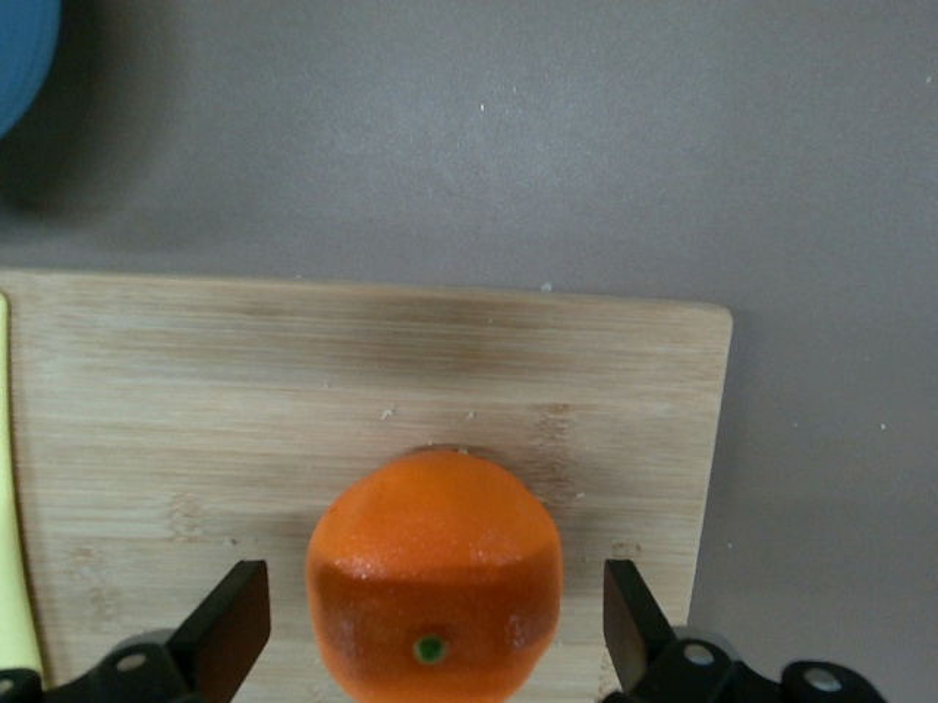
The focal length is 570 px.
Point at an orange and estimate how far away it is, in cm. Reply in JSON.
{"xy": [434, 564], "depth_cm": 14.3}
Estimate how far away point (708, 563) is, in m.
0.216
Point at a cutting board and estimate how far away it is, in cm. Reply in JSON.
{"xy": [194, 413], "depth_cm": 18.6}
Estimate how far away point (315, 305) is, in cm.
18.1
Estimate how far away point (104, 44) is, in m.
0.174
